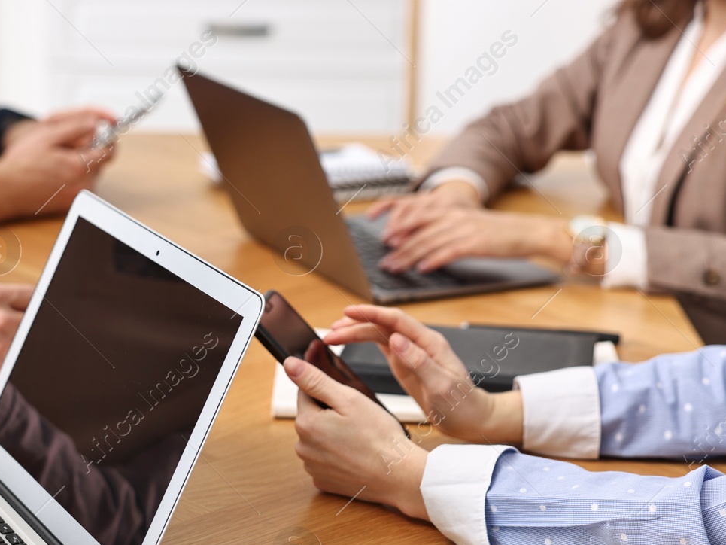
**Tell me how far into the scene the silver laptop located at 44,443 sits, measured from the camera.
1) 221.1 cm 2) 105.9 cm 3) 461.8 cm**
2)

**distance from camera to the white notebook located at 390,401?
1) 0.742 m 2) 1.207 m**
2)

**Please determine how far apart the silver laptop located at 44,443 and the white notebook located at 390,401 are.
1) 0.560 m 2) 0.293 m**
2)

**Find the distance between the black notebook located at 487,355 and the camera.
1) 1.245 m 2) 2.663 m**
1)

